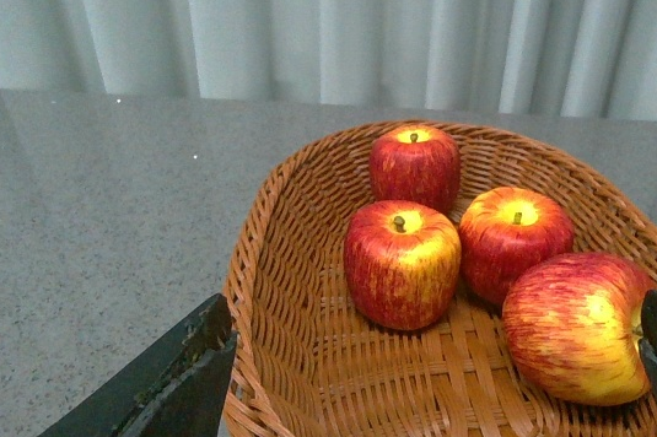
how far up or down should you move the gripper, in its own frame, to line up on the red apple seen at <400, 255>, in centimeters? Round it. 9 down
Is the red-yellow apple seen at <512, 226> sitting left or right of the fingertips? right
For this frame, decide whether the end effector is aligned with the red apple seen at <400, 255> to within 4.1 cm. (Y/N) N
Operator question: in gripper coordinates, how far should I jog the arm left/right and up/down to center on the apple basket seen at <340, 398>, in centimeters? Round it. 3 to the left, 14 down
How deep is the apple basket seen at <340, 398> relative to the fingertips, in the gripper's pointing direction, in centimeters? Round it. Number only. 9
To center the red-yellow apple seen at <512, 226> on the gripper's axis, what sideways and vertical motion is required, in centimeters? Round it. 6 to the right, 8 down
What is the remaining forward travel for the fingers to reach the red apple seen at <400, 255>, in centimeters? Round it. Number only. 13
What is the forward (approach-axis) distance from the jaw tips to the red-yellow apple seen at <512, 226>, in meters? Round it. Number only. 0.15
